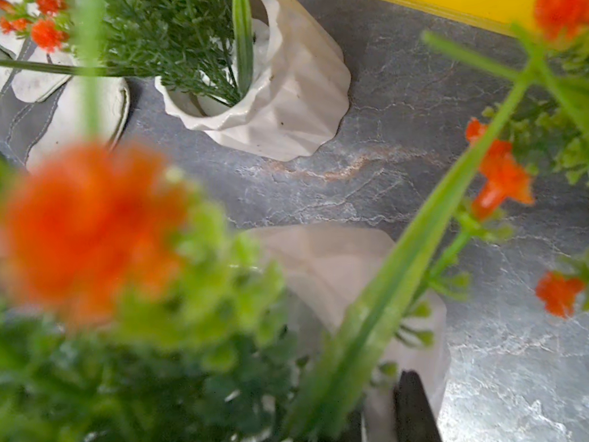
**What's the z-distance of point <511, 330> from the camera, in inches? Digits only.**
7.6

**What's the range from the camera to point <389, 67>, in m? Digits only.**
0.232

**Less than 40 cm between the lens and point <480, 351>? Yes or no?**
Yes.

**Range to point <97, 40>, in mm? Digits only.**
146

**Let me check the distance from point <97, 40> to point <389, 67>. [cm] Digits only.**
15.8

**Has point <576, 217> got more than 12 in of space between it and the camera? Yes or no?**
No.

